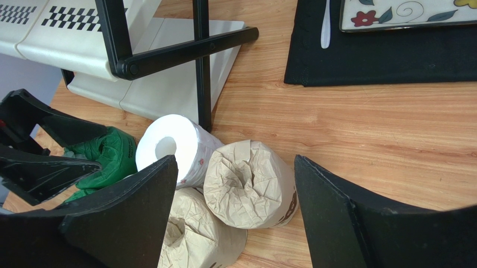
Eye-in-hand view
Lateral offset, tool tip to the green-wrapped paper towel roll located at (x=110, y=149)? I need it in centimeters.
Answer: Looks like 19.8 centimeters left.
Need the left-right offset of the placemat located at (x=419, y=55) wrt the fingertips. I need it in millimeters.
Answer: About 274 millimeters right, I think.
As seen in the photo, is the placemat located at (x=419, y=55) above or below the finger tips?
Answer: The placemat located at (x=419, y=55) appears above the finger tips in the photo.
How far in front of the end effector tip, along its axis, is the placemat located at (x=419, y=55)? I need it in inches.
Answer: 9.1 inches or so.
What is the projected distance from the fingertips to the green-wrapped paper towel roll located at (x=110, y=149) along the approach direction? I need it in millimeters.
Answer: 139 millimeters in the pointing direction.
